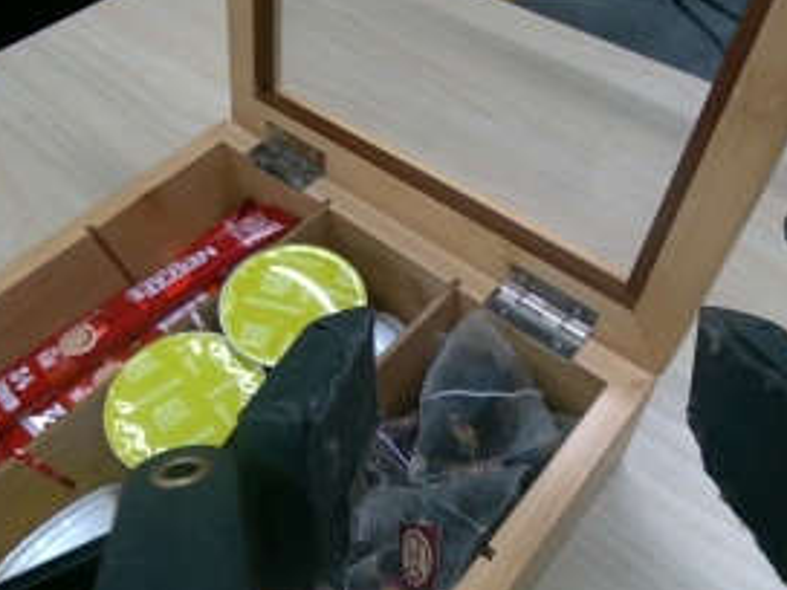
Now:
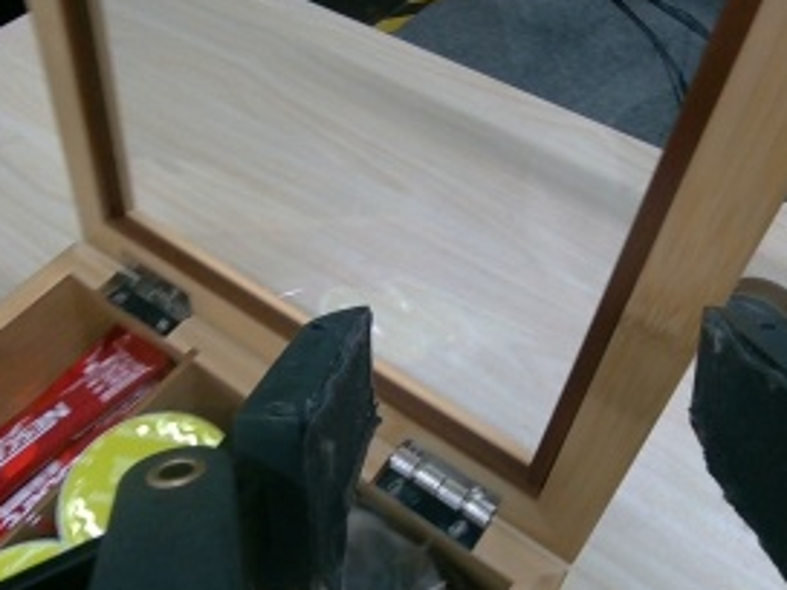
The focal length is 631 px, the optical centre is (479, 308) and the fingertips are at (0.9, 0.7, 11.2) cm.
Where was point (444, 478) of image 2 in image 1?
[544, 305]
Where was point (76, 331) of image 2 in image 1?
[218, 198]
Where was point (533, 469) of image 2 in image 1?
[631, 281]
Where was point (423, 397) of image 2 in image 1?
[532, 230]
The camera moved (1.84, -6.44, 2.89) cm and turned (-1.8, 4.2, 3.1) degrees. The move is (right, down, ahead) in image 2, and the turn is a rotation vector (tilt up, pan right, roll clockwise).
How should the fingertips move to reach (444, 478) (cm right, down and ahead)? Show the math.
In image 1: (544, 305)
Lens distortion: small
With the camera's turn undone = (544, 305) rotated by (1.8, -4.2, -3.1) degrees = (497, 283)
Shift in y = 283 - 478 = -195 px
Pixels from centre = 283 - 308 = -25 px
Depth = (focal length * move down - pixels from centre * move ahead) / shift = (631 * (-6.44) - (-25) * 2.89) / (-195) = (-4063.64 - (-72.25)) / (-195) = -3991.39 / (-195) = 20.5 cm
Right of the camera = (x - centre x) * depth / focal length = (444 - 479) * 20.5 / 631 = -1.1 cm
Down from the camera = (y - centre y) * depth / focal length = (478 - 308) * 20.5 / 631 = 5.5 cm
Offset = (right, down, depth) - fingertips = (-1.1, 5.5, 20.5) - (0.9, 0.7, 11.2) = (-2.0, 4.8, 9.3) cm
If I closed now, would that point be between the fingertips? no
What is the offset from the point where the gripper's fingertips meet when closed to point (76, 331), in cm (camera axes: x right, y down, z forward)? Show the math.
In image 1: (218, 198)
Lens distortion: small
With the camera's turn undone = (218, 198) rotated by (1.8, -4.2, -3.1) degrees = (154, 189)
Shift in y = 189 - 331 = -142 px
Pixels from centre = 189 - 308 = -119 px
Depth = (focal length * move down - pixels from centre * move ahead) / shift = (631 * (-6.44) - (-119) * 2.89) / (-142) = (-4063.64 - (-343.91)) / (-142) = -3719.73 / (-142) = 26.2 cm
Right of the camera: about -16.9 cm
Down from the camera: about 0.9 cm
Offset = (right, down, depth) - fingertips = (-16.9, 0.9, 26.2) - (0.9, 0.7, 11.2) = (-17.8, 0.2, 15.0) cm
If I closed now, would that point be between the fingertips? no
